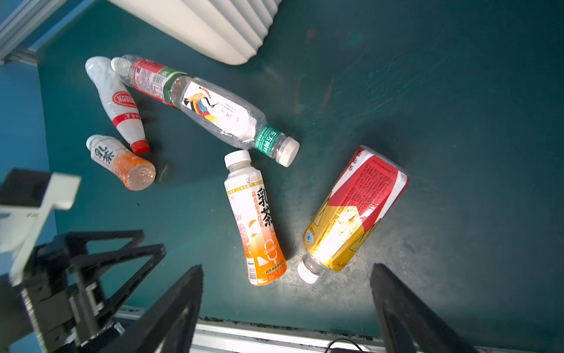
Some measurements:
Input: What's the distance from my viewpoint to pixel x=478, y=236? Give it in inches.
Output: 9.3 inches.
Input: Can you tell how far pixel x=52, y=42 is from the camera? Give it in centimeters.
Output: 58.3 centimeters.
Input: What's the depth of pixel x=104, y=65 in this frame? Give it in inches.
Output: 16.1 inches.
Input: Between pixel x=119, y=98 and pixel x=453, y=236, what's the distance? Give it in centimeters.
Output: 60.8 centimeters.
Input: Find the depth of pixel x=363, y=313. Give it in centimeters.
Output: 28.5 centimeters.
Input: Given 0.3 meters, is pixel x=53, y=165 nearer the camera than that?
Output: No.
